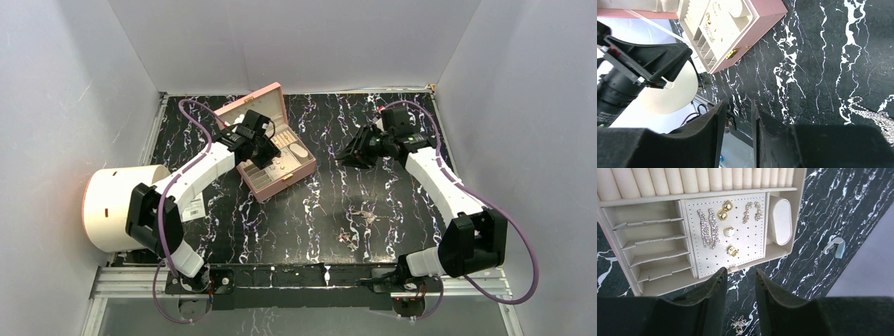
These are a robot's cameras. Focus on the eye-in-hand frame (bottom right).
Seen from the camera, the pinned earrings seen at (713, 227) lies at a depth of 0.175 meters.
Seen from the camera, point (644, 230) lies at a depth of 0.172 meters.
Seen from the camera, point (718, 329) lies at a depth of 0.103 meters.
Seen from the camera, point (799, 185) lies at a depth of 0.207 meters.
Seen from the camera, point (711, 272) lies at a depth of 0.198 meters.
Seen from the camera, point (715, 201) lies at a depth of 0.166 meters.
